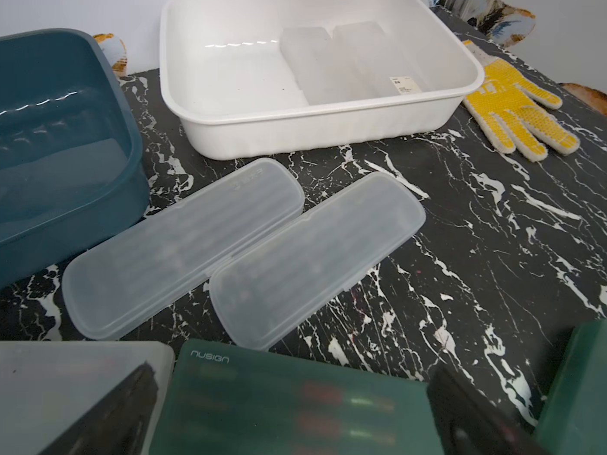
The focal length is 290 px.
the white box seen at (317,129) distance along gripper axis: 24 centimeters
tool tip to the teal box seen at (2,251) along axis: 10 centimeters
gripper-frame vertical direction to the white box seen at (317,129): up
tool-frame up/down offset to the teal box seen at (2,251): 2 centimeters down
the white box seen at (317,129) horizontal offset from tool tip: 2 centimeters right
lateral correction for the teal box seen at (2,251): 20 centimeters left
